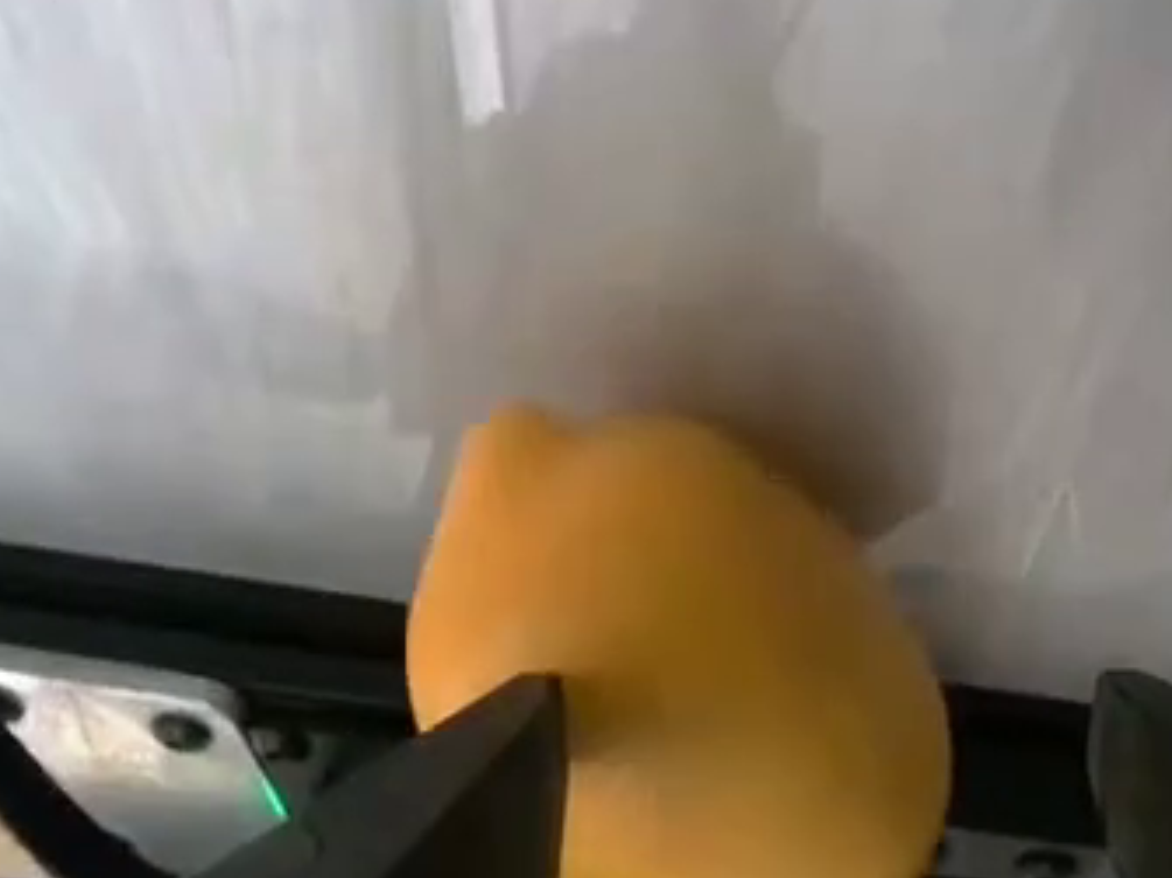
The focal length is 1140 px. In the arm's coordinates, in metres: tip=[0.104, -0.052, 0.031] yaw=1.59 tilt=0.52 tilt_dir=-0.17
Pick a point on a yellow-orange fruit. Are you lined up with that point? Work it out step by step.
Yellow-orange fruit: at (683, 697)
Where the gripper would land: (837, 593)
Error right in the image ≈ -0.015 m
Error up in the image ≈ -0.002 m
Image right, in the arm's axes = (cos(yaw), sin(yaw)) = (cos(1.59), sin(1.59)) = (-0.019, 1.000)
Image up, in the arm's axes = (-sin(yaw), cos(yaw)) = (-1.000, -0.019)
Move = error right * image right + error up * image up = -0.015 * (-0.019, 1.000) + (-0.002) * (-1.000, -0.019) = (0.002, -0.015) m
Goal = tip + move = (0.104, -0.052) + (0.002, -0.015) = (0.106, -0.067) m
Distance to move = sqrt(0.002^2 + (-0.015)^2) = 0.015 m
Lined up (within 0.02 m)? 0.015 < 0.02, so yes
